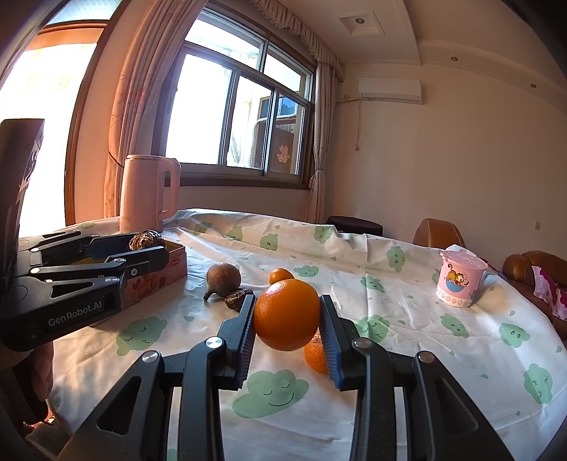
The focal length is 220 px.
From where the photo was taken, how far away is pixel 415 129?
190.8cm

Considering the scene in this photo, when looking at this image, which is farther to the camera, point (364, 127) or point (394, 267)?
point (364, 127)

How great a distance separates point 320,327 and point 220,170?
1.662 meters

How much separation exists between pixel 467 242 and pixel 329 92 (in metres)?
2.340

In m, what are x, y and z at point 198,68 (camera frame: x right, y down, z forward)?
(-0.643, -1.289, 1.108)

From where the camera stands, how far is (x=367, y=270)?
0.423 m

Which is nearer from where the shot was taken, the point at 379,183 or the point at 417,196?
the point at 417,196

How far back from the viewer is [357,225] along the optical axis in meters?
2.046

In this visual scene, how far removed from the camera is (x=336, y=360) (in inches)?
2.80

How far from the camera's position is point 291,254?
0.470 metres

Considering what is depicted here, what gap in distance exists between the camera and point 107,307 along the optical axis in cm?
7.8

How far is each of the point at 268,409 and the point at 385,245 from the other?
420 millimetres

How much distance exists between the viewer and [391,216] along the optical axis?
7.482 feet

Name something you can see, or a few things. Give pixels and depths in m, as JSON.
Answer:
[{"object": "brown round fruit", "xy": [223, 278], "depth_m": 0.265}]

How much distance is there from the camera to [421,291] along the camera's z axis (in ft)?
1.147

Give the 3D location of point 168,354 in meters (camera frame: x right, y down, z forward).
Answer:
(-0.110, 0.103, 0.165)

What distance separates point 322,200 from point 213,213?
2066mm

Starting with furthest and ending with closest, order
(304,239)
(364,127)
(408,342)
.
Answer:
(364,127), (304,239), (408,342)
